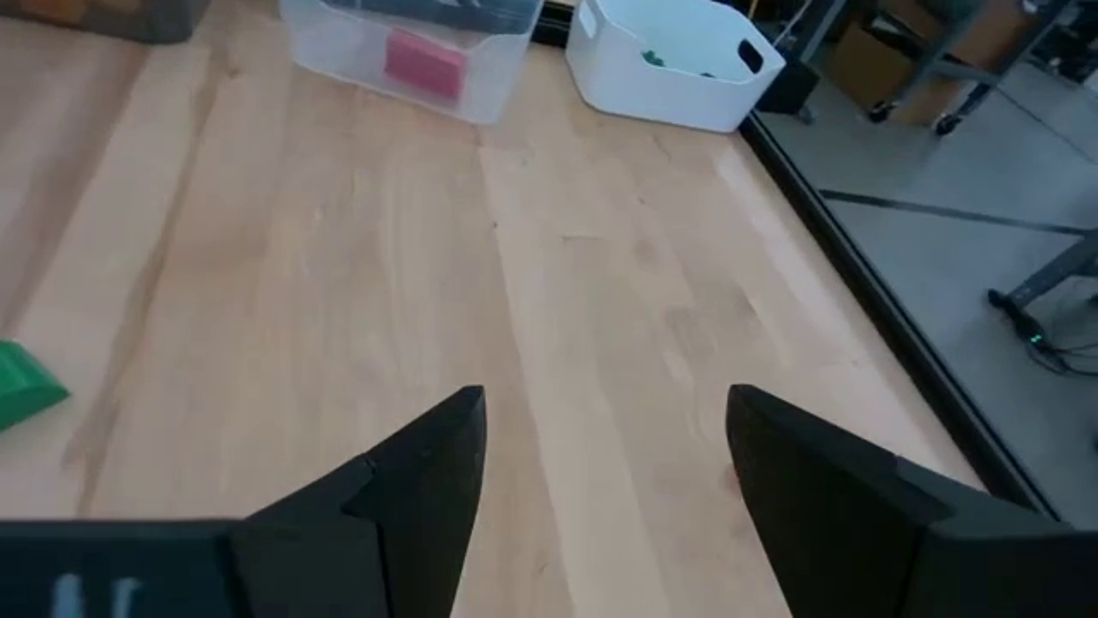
If this were one lens of a stereo pair, which would show the smaller disparity between left and right images: the green block at (31, 388) or the red block at (424, 66)?
The red block.
A robot reported the green block at (31, 388) as the less distant object compared with the red block at (424, 66). Was that report accurate?
Yes.
If the green block at (31, 388) were slid straight toward the red block at (424, 66), would it move left or right across the image?
Right.
